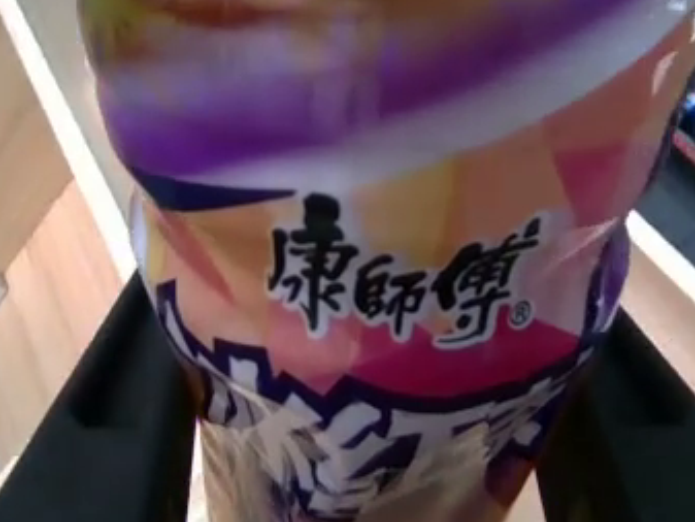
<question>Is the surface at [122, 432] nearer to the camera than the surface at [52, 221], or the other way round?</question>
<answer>The surface at [122, 432]</answer>
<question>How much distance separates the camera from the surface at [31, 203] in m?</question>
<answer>~1.22m</answer>
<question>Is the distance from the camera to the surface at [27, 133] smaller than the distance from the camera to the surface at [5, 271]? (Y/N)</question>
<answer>Y</answer>
